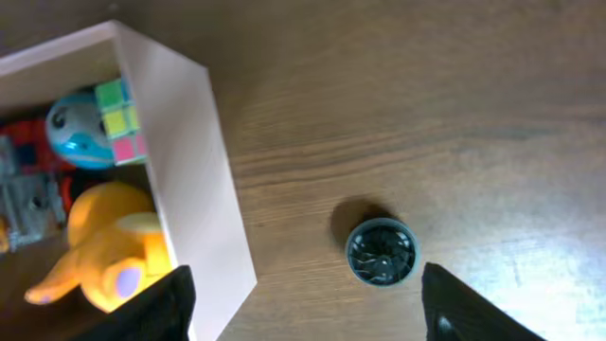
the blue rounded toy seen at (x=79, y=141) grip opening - 3.9 centimetres
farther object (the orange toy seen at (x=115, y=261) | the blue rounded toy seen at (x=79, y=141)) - the blue rounded toy
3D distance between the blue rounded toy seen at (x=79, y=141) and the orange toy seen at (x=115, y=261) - 10.0 centimetres
